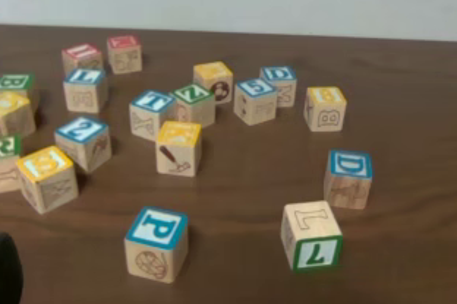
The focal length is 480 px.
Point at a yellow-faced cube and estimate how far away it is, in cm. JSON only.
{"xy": [47, 167], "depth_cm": 32.1}
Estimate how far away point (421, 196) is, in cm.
36.8
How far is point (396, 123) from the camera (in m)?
0.457
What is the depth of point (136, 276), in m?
0.288
